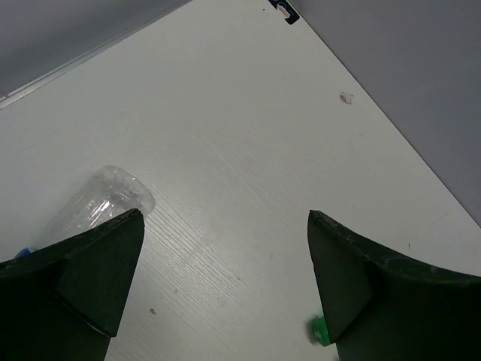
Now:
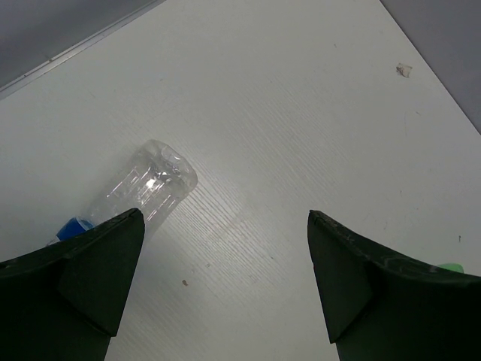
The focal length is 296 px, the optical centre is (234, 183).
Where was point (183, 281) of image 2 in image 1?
[151, 310]
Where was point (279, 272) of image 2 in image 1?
[247, 292]
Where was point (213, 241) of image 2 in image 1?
[180, 266]
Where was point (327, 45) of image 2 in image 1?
[277, 77]
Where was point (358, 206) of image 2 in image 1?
hidden
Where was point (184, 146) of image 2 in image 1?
[147, 175]
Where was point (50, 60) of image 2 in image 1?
[7, 96]
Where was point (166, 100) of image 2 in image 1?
[127, 131]
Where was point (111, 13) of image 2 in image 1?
[70, 51]
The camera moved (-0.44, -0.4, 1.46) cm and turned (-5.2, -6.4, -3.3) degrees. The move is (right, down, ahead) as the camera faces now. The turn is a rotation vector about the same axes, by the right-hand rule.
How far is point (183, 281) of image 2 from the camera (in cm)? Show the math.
Same point in image 1: (151, 310)
Lens distortion: small
Without the rotation = (151, 310) rotated by (5.2, 6.4, 3.3) degrees = (182, 273)
Disparity in y = 273 − 281 = -8 px, too small to triangulate
Depth by eye ≈ 30.4 cm
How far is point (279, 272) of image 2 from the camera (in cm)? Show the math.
Same point in image 1: (247, 292)
Lens distortion: small
Without the rotation = (247, 292) rotated by (5.2, 6.4, 3.3) degrees = (274, 265)
Disparity in y = 265 − 272 = -7 px, too small to triangulate
Depth by eye ≈ 33.8 cm
